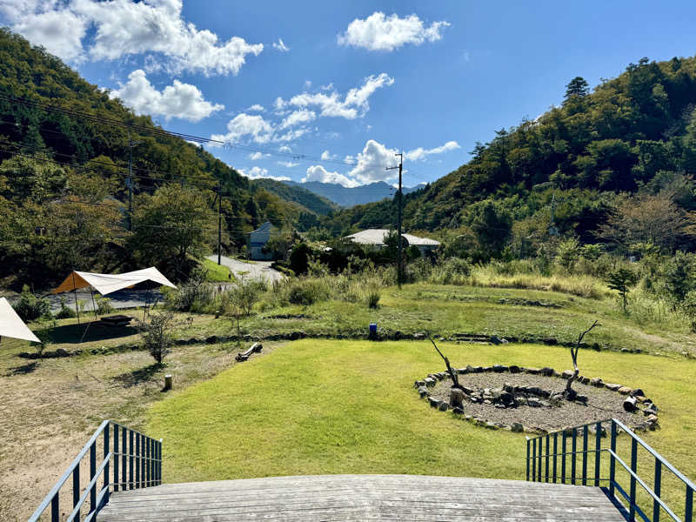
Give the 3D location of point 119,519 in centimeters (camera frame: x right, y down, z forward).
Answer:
(-186, 211, 285)

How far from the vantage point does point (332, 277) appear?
20.5m

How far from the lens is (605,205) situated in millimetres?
39406

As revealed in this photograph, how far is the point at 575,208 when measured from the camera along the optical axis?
132 feet

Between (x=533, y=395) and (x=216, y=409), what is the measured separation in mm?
6784

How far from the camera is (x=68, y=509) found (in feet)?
13.9

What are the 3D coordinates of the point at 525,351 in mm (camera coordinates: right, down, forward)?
(5550, 2823, 10961)

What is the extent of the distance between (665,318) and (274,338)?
15.1 meters

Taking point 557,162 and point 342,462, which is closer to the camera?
point 342,462

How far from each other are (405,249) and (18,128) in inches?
1855

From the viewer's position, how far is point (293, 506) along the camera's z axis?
10.4 ft

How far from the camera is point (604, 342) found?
38.0ft

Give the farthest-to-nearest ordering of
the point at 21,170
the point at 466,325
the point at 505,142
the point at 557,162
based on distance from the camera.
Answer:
the point at 505,142, the point at 557,162, the point at 21,170, the point at 466,325

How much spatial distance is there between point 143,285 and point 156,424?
18.5m

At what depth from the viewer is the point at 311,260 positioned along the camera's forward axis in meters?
24.4

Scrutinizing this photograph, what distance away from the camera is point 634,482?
289 cm

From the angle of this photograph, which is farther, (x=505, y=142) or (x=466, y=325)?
(x=505, y=142)

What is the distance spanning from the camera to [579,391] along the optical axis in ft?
25.7

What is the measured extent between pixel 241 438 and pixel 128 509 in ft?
9.90

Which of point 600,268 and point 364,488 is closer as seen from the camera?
point 364,488

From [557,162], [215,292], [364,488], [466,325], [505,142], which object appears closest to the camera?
[364,488]

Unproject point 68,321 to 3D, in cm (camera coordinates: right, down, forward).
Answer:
(-1167, 252, 1459)

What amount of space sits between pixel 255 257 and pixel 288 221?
20.2m
